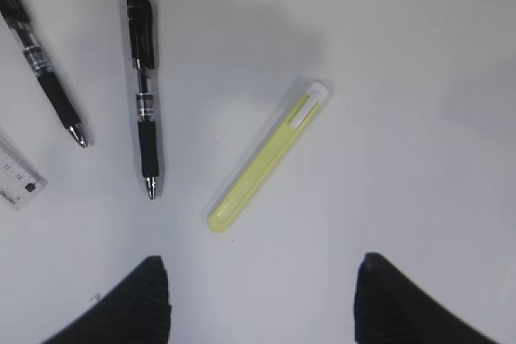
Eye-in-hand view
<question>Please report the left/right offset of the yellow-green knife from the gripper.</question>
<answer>It's 0.9 centimetres right.</answer>
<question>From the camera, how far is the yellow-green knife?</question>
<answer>Approximately 30.8 centimetres.</answer>
